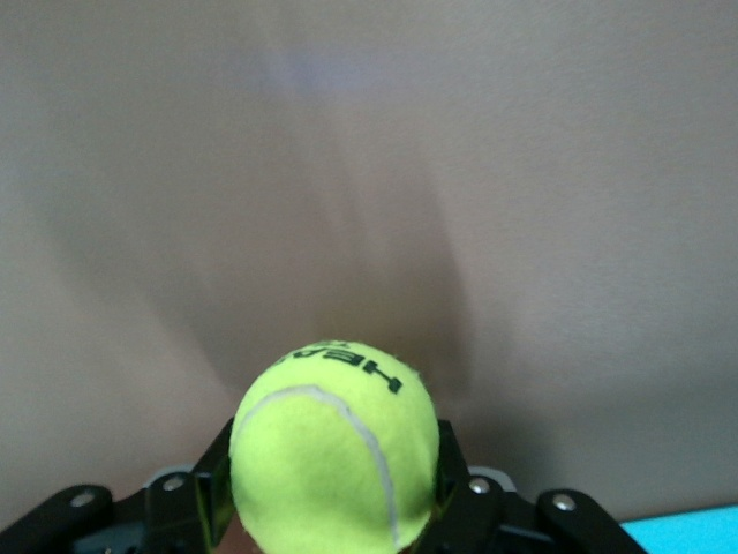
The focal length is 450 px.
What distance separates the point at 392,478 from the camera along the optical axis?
0.116m

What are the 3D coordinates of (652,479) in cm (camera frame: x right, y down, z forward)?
(9.8, 7.0, 15.5)

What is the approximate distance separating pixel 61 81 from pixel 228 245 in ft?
0.253

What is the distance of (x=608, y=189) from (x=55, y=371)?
21.3 centimetres

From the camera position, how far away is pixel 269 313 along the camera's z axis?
159 mm

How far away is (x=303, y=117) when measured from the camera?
0.141 meters

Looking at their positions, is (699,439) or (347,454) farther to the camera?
(699,439)

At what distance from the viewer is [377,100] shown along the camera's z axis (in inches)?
5.37

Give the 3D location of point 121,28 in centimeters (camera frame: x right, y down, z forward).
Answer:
(-8.0, -8.0, 14.1)

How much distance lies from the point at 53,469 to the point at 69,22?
0.578 ft

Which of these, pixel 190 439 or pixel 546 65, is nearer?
pixel 546 65

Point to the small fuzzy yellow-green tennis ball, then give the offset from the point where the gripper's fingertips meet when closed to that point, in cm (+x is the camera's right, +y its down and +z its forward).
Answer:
[336, 456], offset (0.2, -1.4, -4.8)

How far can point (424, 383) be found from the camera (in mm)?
158

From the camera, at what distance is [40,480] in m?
0.193

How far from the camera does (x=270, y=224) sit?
0.151m

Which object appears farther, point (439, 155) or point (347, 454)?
point (439, 155)

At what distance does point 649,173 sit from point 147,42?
0.528 feet

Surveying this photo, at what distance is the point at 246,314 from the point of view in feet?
0.526
